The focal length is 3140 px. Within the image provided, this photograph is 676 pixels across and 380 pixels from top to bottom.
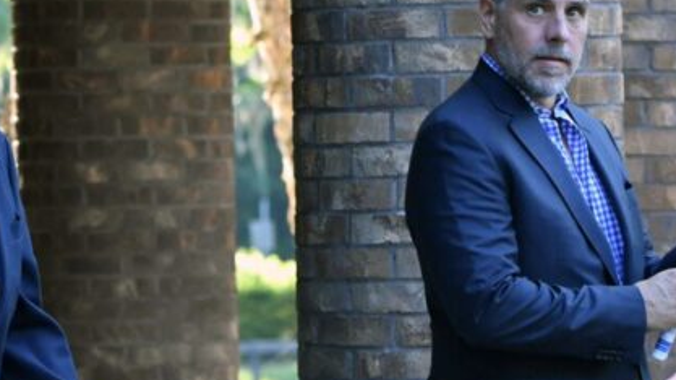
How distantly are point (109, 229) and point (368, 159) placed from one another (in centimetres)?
607

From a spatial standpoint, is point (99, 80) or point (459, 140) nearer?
point (459, 140)

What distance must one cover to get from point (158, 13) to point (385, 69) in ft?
19.8

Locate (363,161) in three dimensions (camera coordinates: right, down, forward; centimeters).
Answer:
(7, -7, 821)

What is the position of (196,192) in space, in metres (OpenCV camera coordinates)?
(-0.64, 0.01, 14.29)

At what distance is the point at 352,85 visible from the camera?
821cm

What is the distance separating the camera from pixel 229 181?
1441 centimetres

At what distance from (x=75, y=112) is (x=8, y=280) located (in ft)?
27.2

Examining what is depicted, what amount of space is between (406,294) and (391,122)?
449mm

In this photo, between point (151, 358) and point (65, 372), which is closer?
point (65, 372)

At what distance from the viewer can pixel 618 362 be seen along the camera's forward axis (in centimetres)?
608

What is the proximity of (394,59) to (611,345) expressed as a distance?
2332 millimetres

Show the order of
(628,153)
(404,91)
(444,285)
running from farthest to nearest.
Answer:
1. (628,153)
2. (404,91)
3. (444,285)

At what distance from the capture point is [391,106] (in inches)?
322

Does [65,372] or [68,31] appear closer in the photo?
[65,372]

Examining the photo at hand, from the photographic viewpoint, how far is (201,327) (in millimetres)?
14404

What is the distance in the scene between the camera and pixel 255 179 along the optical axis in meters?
61.6

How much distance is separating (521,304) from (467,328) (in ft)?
0.38

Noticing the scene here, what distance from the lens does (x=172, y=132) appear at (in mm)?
14200

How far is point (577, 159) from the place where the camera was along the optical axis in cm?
623

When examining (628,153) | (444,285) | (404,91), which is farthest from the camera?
(628,153)

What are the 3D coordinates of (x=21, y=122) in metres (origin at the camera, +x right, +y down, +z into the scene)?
(-1.44, -0.31, 14.26)

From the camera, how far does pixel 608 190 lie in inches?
246
